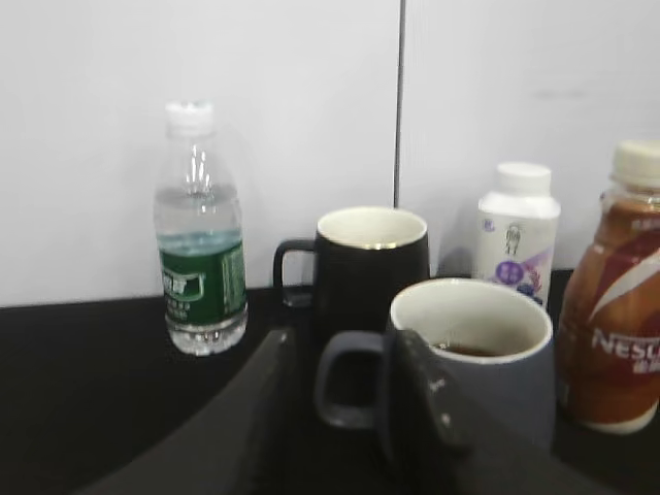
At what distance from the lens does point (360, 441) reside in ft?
0.928

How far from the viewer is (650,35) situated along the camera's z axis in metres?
0.442

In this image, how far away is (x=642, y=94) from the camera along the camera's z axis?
0.460m

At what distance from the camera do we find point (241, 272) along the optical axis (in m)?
0.374

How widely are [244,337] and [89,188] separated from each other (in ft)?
0.588

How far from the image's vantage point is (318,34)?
15.90 inches

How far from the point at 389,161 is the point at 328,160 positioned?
0.055 m

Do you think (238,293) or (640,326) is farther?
(238,293)

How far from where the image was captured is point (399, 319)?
26.6 centimetres

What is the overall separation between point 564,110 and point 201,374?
0.376 meters

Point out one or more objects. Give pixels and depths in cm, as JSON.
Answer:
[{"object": "gray cup", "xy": [485, 361], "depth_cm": 22.3}]

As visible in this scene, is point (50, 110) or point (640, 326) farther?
point (50, 110)

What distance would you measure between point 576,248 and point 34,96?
49.6 centimetres

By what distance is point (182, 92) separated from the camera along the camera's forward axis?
404 millimetres

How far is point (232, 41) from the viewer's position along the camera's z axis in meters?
0.397

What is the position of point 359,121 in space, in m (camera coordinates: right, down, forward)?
(0.025, -0.093, 0.433)

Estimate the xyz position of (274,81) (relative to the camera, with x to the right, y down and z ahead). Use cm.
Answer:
(-4.5, -12.0, 41.2)

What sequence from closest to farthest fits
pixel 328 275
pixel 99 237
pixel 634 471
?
pixel 634 471, pixel 328 275, pixel 99 237
